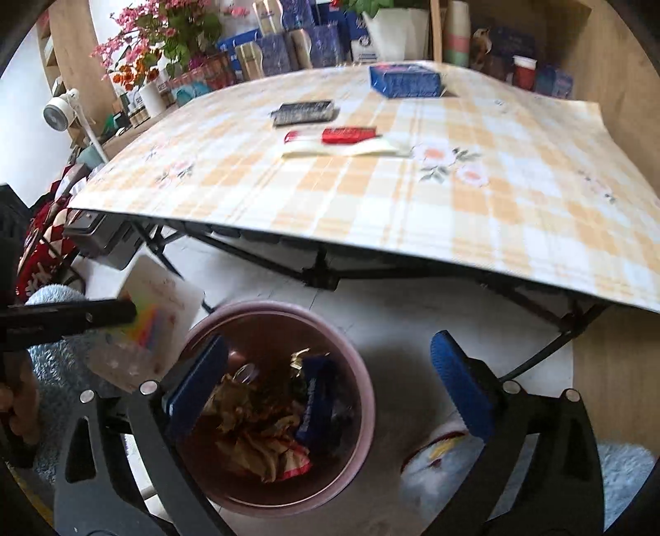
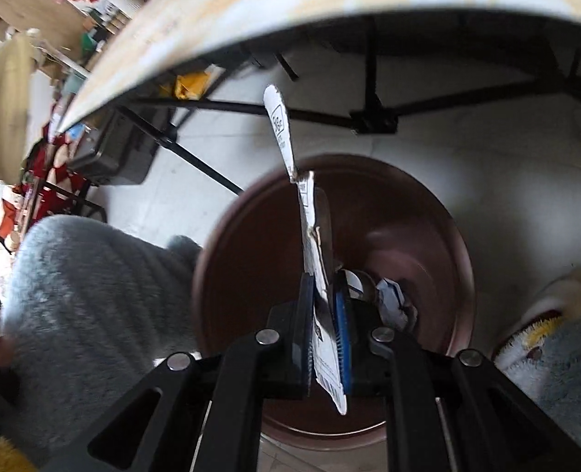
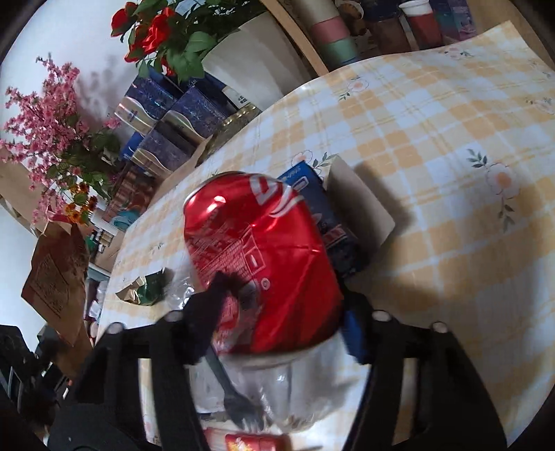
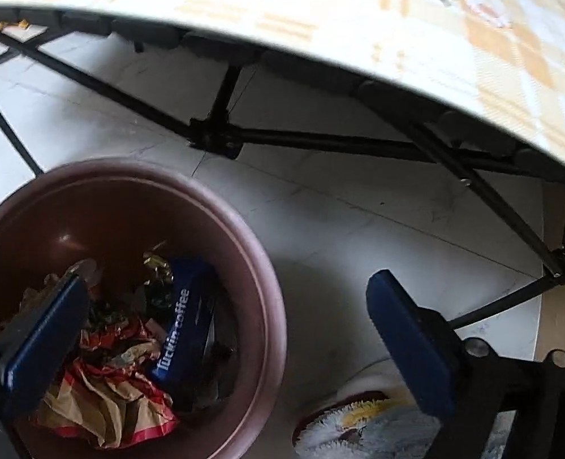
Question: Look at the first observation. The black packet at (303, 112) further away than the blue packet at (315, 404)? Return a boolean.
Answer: False

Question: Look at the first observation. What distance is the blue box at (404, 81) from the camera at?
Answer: The estimated depth of the blue box at (404, 81) from the camera is 26.3 cm.

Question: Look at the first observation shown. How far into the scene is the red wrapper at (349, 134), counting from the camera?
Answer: The estimated depth of the red wrapper at (349, 134) from the camera is 20.0 cm.

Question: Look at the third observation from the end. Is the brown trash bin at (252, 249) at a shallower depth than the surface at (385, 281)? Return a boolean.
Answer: True

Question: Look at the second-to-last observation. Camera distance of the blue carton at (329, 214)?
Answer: The z-distance from the camera to the blue carton at (329, 214) is 11.6 cm.

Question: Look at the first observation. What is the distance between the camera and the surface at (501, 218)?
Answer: The camera sees the surface at (501, 218) at a depth of 13.2 cm.

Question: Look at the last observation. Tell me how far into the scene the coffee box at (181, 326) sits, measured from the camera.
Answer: In camera coordinates, the coffee box at (181, 326) has a depth of 28.4 cm.

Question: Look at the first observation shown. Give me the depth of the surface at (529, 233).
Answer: The range from the camera to the surface at (529, 233) is 12.1 cm.

